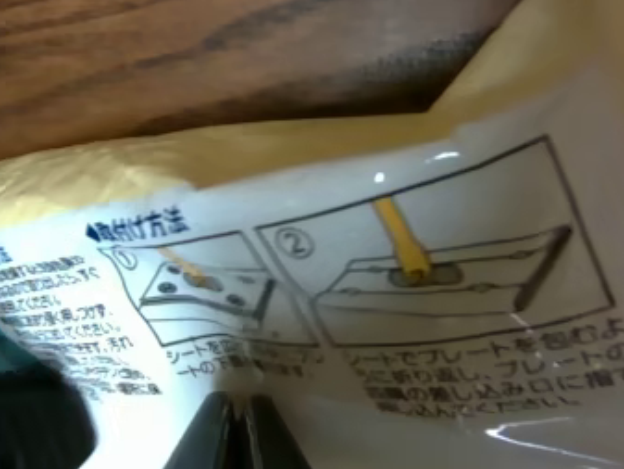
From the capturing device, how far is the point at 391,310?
10.2 cm

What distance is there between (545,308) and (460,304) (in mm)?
13

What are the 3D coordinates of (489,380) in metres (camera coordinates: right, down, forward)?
(0.029, 0.024, 0.105)

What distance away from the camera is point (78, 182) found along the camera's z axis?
0.102 m

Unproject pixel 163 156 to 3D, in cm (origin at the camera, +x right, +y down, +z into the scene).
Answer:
(-2.5, -1.3, 10.0)

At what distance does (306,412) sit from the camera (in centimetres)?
11.6

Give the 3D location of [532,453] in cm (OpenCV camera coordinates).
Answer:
(3.8, 3.8, 11.1)

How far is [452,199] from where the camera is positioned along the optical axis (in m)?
0.093

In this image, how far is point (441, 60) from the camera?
0.098 meters

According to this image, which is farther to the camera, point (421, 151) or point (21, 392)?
point (21, 392)

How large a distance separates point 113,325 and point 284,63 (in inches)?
2.29

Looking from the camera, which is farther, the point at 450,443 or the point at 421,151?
the point at 450,443

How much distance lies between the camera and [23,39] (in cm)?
11.8

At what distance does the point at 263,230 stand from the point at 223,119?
27mm

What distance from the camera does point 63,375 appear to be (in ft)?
0.401

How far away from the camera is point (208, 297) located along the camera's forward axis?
0.106m

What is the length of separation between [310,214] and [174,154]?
26mm

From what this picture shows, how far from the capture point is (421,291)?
0.327 ft

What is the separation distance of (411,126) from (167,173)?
0.040m

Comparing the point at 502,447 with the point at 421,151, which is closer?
the point at 421,151

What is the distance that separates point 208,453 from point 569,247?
60 millimetres
